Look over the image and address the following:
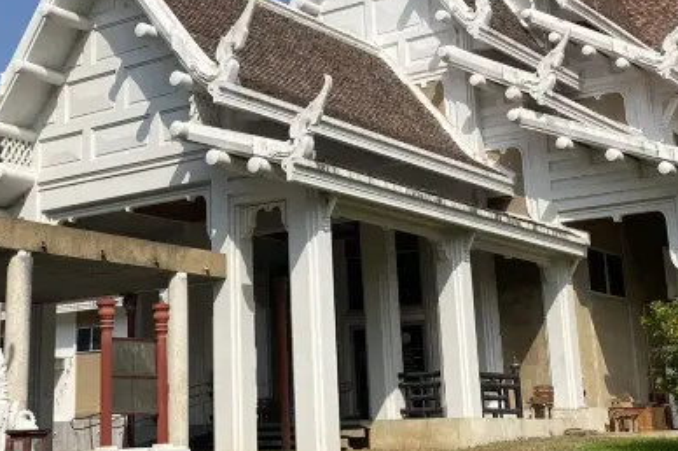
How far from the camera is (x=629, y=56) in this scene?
66.3ft

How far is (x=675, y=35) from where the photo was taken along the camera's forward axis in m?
19.7

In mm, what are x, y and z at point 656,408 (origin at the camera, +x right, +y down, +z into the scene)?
(5147, 2949, 21394)

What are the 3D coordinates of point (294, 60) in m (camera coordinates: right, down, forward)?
(-0.65, -2.40, 18.22)

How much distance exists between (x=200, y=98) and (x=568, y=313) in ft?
24.7

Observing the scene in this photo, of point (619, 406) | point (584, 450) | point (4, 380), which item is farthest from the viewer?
point (619, 406)

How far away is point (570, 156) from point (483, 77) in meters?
1.92

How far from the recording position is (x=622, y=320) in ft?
74.5

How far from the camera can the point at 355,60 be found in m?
20.7

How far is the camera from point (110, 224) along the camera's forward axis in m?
19.5

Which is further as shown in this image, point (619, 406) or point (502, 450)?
point (619, 406)

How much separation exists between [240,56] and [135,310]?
787cm

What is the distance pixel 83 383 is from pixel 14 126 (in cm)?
1333

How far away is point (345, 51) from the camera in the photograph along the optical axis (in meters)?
20.7

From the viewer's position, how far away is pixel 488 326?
20.4 meters

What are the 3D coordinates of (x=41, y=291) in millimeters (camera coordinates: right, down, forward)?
(-4186, 926, 17534)

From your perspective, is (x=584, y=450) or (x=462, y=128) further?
(x=462, y=128)

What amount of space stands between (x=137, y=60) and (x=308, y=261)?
4095mm

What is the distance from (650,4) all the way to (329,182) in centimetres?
1349

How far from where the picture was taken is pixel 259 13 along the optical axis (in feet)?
62.0

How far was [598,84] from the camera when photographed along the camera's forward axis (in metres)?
21.7

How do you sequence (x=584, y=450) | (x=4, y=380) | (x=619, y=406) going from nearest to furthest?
(x=4, y=380) → (x=584, y=450) → (x=619, y=406)

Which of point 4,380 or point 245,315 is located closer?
point 4,380
